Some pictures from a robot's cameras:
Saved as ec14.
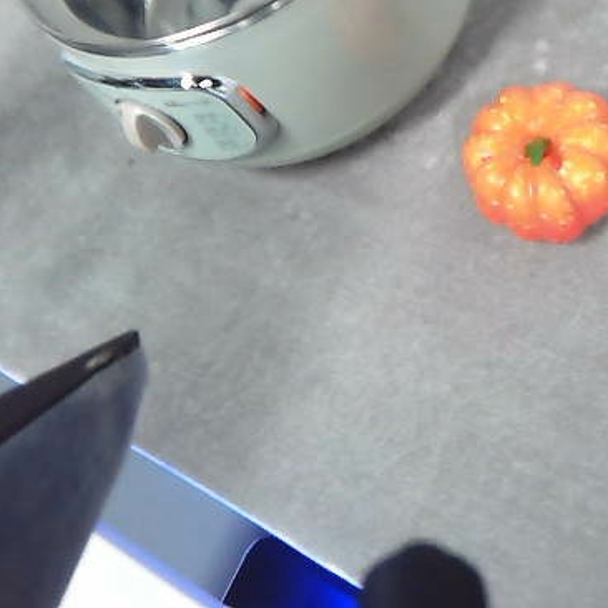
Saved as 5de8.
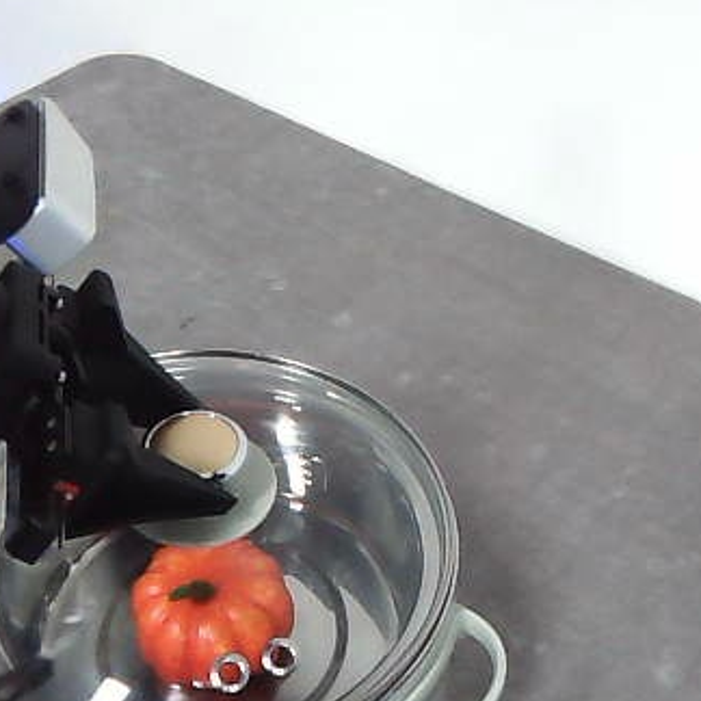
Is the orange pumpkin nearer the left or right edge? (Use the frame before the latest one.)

Right

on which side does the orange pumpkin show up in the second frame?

Left

